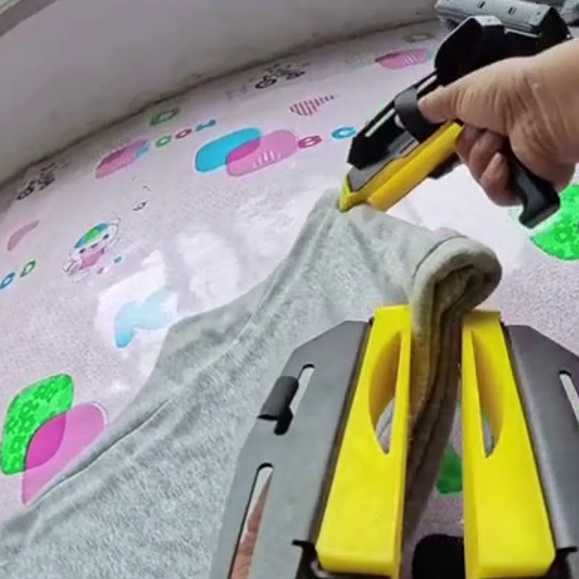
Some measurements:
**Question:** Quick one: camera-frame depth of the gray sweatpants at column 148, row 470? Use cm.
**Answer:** approx. 31.8 centimetres

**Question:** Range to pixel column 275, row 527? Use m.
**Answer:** approx. 0.067 metres

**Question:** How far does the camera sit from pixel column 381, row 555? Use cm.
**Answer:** approx. 5.8 centimetres

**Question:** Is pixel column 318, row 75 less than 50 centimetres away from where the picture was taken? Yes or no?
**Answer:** no

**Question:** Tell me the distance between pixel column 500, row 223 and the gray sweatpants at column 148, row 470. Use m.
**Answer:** approx. 0.404 metres

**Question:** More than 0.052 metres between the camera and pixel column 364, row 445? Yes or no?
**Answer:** yes

